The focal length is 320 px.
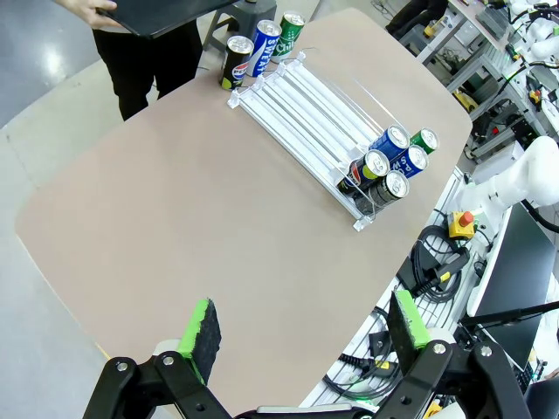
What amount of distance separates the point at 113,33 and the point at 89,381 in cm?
129.8

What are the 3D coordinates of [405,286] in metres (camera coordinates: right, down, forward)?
(0.342, 0.198, 0.793)

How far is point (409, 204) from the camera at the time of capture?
27.55 inches

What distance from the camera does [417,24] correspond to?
2.045 metres

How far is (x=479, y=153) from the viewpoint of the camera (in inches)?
85.05

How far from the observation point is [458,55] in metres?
2.820

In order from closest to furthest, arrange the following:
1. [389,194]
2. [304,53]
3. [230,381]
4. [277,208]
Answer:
[230,381] → [389,194] → [277,208] → [304,53]

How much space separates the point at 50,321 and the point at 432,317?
57.17 inches

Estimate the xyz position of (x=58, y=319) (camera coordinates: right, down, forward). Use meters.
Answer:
(-0.946, 0.453, 1.066)

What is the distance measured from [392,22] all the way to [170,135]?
269.0cm

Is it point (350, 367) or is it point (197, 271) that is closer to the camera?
point (197, 271)

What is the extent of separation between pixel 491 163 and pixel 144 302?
7.936 ft

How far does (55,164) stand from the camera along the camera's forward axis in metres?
1.273

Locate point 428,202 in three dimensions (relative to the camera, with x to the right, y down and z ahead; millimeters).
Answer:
(369, -26, 724)

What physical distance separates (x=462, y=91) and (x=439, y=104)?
173.7 cm

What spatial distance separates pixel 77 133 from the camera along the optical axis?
1357 mm

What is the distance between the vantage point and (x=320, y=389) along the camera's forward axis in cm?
63.2

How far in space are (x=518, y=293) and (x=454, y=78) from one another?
1.665m

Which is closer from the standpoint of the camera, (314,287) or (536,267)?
(314,287)

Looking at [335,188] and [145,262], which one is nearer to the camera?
[145,262]

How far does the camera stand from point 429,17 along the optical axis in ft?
6.787

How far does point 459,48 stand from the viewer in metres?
2.915

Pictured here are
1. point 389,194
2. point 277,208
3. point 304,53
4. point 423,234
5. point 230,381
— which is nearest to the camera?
point 230,381
